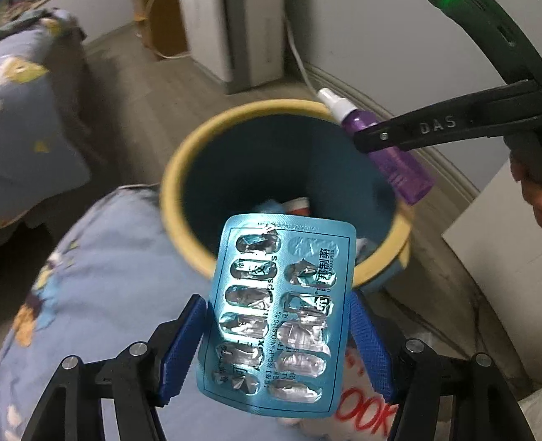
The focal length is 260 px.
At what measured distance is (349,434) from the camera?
14.2 centimetres

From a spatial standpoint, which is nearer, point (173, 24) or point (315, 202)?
point (315, 202)

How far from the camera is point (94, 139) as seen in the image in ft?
2.402

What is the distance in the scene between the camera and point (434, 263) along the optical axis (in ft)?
1.510

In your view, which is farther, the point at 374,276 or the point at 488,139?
the point at 488,139

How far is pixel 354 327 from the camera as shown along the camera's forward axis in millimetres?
99

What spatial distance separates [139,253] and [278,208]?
0.230m

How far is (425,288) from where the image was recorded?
1.419 feet

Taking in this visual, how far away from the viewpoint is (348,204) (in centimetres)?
38.2

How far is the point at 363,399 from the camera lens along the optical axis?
6.19 inches

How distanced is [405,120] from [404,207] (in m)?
0.138

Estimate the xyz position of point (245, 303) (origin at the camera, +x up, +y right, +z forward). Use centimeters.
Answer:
(-3.7, -1.2, 11.0)

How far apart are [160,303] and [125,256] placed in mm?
67

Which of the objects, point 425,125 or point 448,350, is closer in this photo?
point 425,125

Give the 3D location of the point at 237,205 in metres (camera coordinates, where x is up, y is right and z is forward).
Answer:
(0.023, -0.053, 0.402)

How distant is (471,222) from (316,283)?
0.470m

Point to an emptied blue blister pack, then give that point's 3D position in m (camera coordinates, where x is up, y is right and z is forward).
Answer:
(278, 315), at (-0.041, 0.003, 0.105)

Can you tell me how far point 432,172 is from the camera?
0.569m
